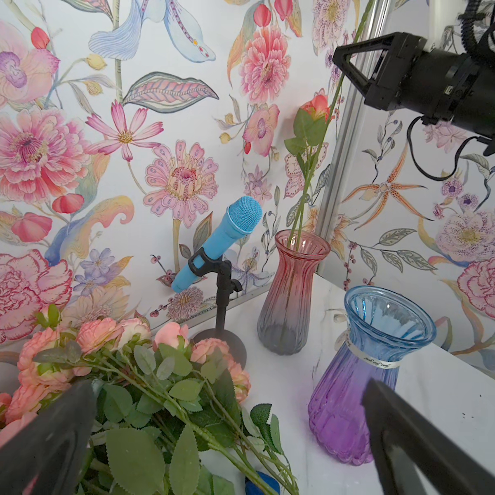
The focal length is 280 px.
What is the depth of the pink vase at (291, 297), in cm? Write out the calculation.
True size ≈ 22.4 cm
Edge pixels: (280, 354), (305, 232)
Apparent size = sqrt((305 - 280)^2 + (354 - 232)^2) = 125 px
Depth = focal length * true size / apparent size = 280 * 22.4 / 125 = 50.2 cm
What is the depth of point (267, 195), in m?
0.648
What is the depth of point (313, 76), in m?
0.602
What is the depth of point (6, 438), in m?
0.270
